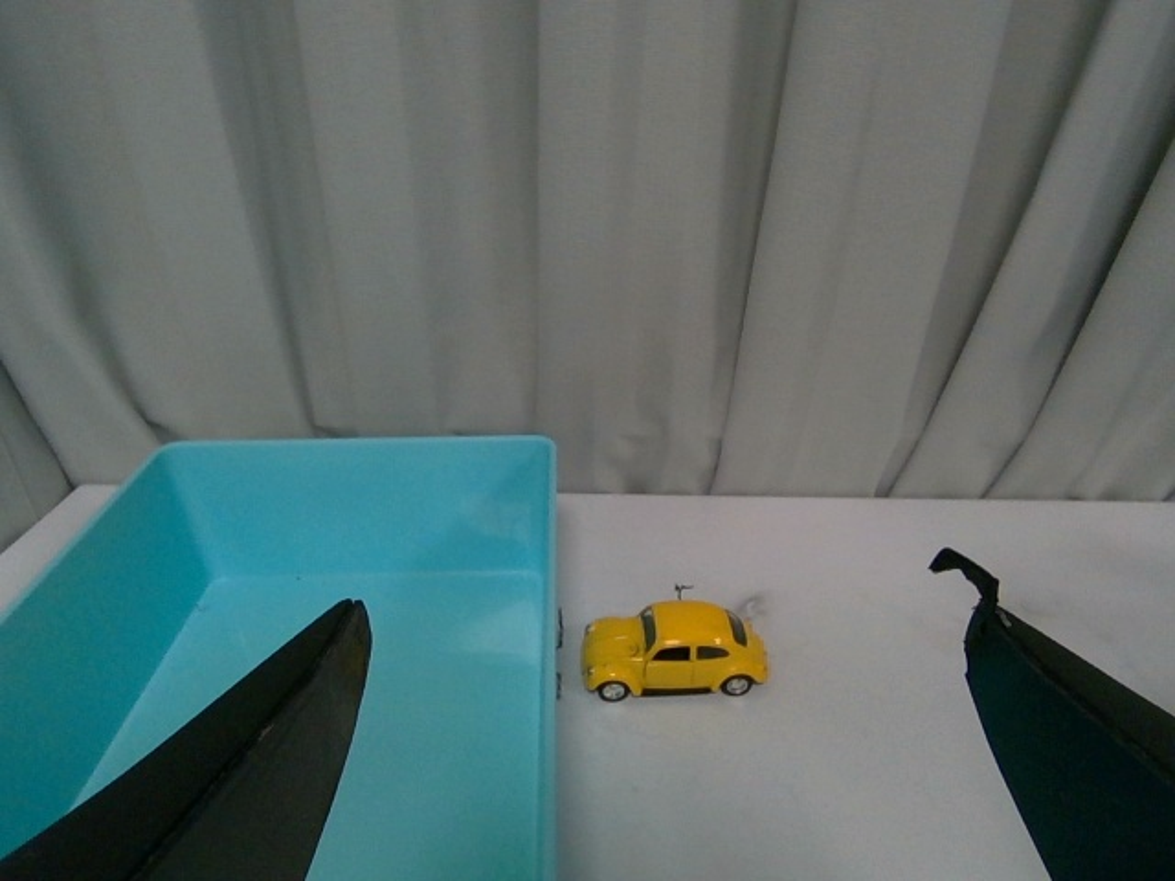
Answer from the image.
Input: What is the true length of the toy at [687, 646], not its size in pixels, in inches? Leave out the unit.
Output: 4.0
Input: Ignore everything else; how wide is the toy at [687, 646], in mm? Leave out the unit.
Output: 50
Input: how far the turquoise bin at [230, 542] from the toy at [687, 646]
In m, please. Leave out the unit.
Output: 0.302
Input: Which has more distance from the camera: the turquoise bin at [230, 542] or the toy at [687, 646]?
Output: turquoise bin
